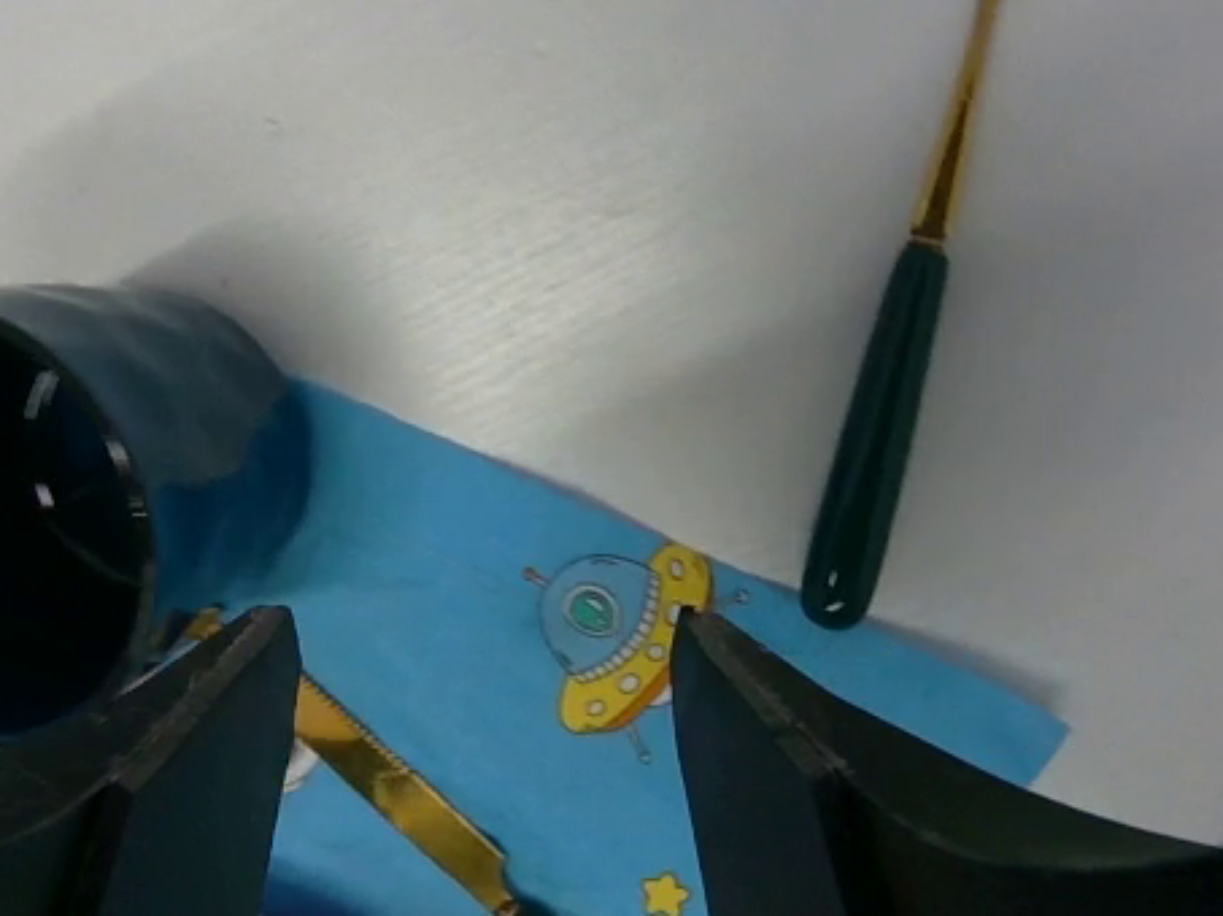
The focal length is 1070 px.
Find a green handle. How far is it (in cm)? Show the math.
Pixel: (862, 487)
Edge pixels: (828, 625), (923, 245)
Span in the image = √((923 - 828)² + (625 - 245)²) = 392 px
Real span ≈ 8.4 cm
Depth = focal length × real span / span in the image = 1070 × 8.4 / 392 = 22.9 cm
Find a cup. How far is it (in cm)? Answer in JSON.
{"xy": [6, 482], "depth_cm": 25.2}
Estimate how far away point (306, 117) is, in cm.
24.8
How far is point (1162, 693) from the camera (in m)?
0.233
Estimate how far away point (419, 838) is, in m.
0.278
